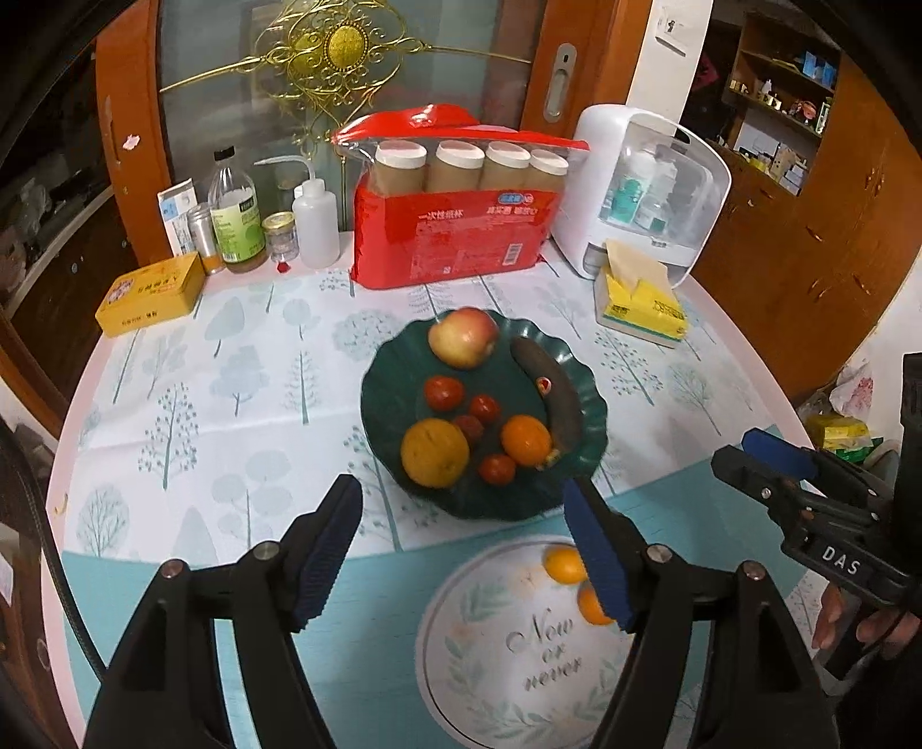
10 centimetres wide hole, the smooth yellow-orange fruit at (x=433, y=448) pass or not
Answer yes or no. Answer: Yes.
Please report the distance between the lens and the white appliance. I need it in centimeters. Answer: 45.9 centimetres or so.
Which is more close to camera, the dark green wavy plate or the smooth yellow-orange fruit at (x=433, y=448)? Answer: The smooth yellow-orange fruit, I think.
